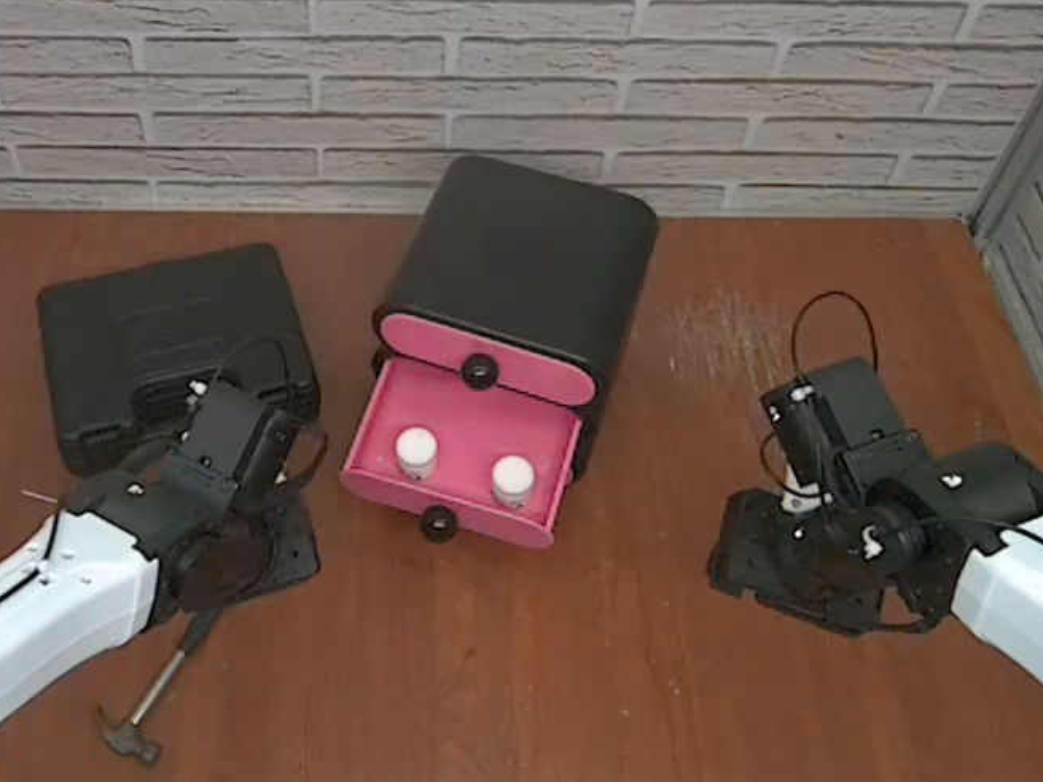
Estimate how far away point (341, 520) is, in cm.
100.6
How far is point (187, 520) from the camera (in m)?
0.623
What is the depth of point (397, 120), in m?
1.178
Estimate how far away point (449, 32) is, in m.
1.096
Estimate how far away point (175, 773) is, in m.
0.867
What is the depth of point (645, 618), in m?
0.945
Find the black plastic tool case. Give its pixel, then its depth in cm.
(101, 341), 105.6 cm
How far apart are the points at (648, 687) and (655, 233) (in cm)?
38.5
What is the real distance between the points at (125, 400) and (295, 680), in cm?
28.3
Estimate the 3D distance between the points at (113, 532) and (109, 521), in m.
0.011
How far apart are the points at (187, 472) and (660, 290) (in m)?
0.529
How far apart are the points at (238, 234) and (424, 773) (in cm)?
58.6
